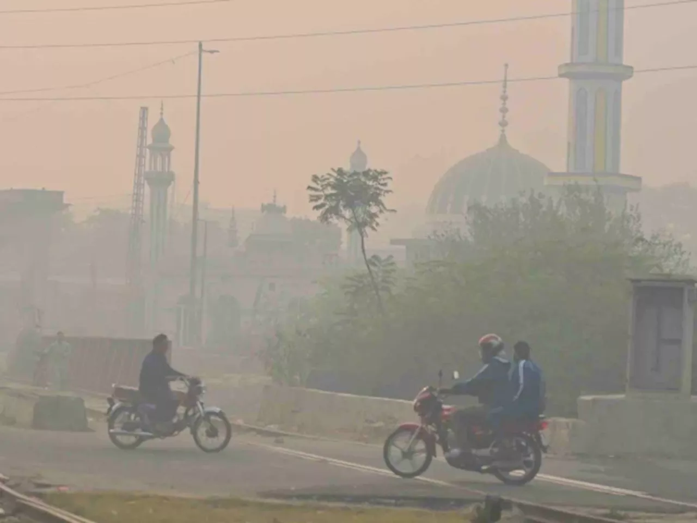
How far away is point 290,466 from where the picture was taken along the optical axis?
61.6 feet

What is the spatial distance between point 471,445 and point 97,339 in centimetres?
3314

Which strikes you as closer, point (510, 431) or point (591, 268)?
point (510, 431)

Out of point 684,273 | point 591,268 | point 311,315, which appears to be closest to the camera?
point 591,268

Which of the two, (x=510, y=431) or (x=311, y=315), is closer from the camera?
(x=510, y=431)

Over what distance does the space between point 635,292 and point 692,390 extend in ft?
17.4

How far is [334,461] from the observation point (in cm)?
1970

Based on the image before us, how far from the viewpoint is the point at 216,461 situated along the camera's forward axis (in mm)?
19250

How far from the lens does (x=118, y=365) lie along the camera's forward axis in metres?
46.6

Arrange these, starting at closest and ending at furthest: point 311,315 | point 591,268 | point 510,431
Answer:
point 510,431
point 591,268
point 311,315

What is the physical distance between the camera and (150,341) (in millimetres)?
45531

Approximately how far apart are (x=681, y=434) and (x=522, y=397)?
175 inches

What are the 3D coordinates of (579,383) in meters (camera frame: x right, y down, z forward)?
(3.90, 2.05, 29.06)

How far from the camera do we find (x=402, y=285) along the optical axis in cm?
4819

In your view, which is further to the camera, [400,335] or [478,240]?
[478,240]

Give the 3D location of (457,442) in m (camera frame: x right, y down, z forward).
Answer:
(1.10, 1.83, 17.42)

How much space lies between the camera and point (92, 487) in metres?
15.6

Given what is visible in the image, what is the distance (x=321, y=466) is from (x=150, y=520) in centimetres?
635

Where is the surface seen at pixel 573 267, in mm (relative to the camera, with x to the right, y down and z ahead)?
(4200, 107, 32125)

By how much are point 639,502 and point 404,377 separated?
17.2m

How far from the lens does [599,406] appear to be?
21125mm

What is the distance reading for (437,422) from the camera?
57.7ft

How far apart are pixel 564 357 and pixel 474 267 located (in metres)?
4.02
